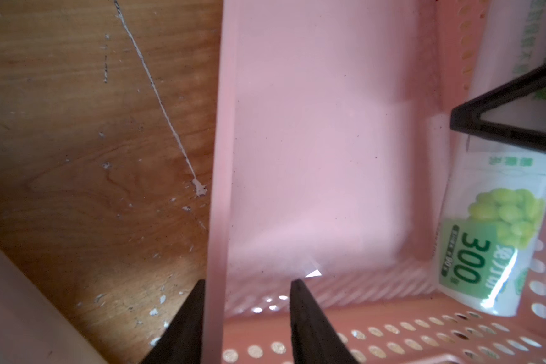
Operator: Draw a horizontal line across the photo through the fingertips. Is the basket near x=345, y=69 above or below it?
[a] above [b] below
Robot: a
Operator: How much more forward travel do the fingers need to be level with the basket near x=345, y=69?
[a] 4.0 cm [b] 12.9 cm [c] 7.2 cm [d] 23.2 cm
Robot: b
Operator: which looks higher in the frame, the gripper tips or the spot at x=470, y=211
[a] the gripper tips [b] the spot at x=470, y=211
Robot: b
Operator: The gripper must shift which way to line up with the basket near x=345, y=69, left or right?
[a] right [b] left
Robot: a
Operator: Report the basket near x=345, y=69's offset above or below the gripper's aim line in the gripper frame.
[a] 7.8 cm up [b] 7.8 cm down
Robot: a
